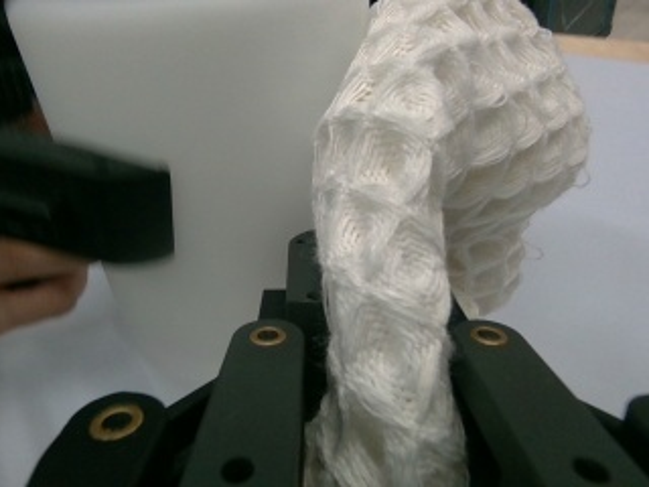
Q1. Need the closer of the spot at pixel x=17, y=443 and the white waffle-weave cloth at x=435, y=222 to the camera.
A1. the white waffle-weave cloth at x=435, y=222

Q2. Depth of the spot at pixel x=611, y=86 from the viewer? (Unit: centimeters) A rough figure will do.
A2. 32 centimeters

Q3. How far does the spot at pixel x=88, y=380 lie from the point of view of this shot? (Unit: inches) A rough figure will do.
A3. 9 inches

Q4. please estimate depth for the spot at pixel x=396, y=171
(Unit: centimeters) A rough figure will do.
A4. 7 centimeters

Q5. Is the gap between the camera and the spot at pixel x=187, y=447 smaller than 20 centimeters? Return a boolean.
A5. true

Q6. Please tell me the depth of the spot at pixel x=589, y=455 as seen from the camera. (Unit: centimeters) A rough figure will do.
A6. 5 centimeters

